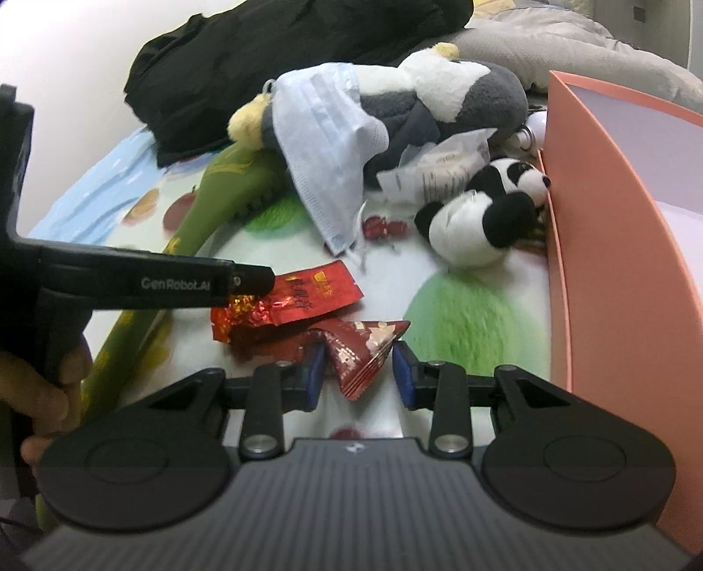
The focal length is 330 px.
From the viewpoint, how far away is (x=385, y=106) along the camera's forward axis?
274 mm

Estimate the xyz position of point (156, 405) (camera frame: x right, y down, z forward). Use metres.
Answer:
(-0.050, 0.034, 0.065)

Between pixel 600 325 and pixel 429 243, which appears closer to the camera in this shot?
pixel 600 325

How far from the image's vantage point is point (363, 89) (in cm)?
27.1

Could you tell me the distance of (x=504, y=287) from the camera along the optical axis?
210 millimetres

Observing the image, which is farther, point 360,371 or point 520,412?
point 360,371

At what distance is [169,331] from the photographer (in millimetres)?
222

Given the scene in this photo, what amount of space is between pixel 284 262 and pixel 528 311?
0.614 ft

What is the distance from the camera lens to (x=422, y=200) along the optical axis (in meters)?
0.244

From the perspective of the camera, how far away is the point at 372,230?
0.888 ft

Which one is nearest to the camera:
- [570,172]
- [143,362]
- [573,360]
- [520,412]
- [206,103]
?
[520,412]

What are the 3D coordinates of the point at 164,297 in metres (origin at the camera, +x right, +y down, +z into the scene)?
(-0.071, 0.009, 0.105)

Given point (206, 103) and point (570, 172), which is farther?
point (206, 103)

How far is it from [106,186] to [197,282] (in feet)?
1.898

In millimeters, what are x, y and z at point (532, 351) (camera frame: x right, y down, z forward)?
(105, 48, 172)

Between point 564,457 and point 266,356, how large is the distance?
18.1 cm

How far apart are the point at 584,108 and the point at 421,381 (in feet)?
0.578

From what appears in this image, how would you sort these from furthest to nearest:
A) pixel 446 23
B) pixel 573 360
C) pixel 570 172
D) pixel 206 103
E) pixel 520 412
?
1. pixel 206 103
2. pixel 446 23
3. pixel 570 172
4. pixel 573 360
5. pixel 520 412

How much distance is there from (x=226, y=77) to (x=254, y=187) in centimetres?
26.4

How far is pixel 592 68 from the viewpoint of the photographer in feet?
1.215

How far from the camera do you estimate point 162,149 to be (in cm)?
48.6

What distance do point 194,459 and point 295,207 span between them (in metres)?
0.282

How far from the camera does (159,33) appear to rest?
1.131 meters
